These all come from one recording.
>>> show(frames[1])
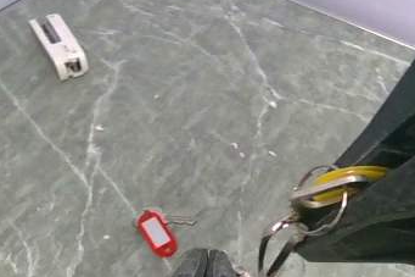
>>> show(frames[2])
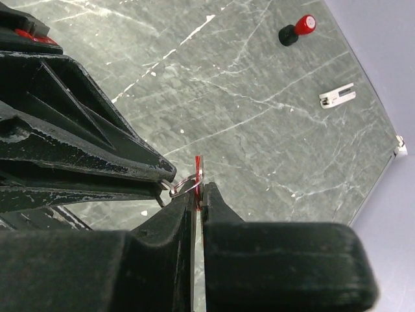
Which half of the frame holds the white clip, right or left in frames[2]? right
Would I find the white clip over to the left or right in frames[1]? left
